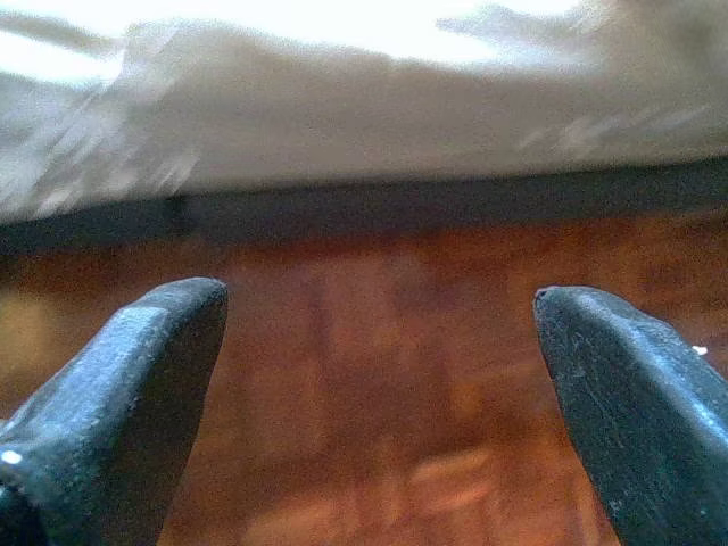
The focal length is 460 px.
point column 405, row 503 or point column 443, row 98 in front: Point column 443, row 98.
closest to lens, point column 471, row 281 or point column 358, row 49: Point column 358, row 49.
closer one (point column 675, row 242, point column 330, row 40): Point column 330, row 40.
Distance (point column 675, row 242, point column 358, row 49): 817 mm.
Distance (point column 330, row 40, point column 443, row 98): 111 mm.
